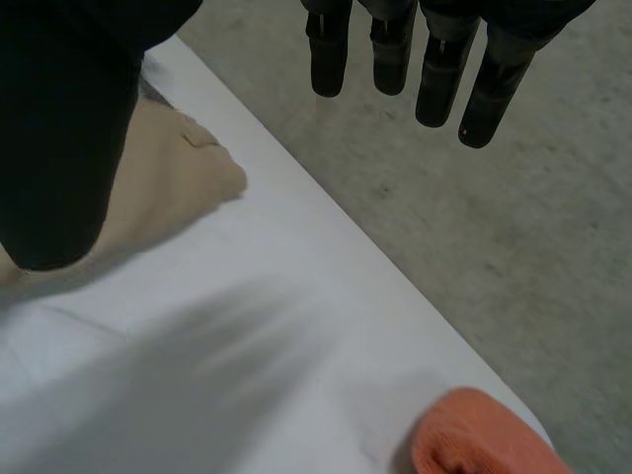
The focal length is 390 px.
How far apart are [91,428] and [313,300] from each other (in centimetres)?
23.6

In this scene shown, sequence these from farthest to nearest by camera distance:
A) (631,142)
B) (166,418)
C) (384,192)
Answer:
(384,192)
(631,142)
(166,418)

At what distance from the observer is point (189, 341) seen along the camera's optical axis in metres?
0.25

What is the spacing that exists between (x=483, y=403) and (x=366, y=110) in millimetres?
468

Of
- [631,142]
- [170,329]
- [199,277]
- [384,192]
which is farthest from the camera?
[384,192]

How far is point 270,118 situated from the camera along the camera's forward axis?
0.72m

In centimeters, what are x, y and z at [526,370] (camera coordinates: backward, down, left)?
(-59.0, 21.0, -32.8)

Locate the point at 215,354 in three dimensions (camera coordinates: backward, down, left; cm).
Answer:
(-25.7, 8.0, 6.4)

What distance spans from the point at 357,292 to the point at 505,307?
10.70 inches

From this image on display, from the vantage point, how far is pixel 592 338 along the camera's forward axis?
1.798 ft

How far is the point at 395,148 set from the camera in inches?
25.00

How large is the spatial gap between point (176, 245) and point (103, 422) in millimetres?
150

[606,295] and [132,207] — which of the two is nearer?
[132,207]

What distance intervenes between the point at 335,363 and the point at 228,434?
0.435 ft

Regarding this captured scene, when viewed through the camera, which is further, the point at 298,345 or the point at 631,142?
the point at 631,142

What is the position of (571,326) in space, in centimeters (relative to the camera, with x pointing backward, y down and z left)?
(-55.8, 13.4, -37.5)

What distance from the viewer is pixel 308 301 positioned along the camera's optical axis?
1.250 ft

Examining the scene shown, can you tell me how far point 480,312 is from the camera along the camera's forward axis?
0.61 m

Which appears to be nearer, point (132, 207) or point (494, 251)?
point (132, 207)

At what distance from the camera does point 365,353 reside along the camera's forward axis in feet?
1.25

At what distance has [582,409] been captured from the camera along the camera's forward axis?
0.56 meters

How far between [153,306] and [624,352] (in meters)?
0.62

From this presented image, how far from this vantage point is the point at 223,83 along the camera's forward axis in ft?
2.49
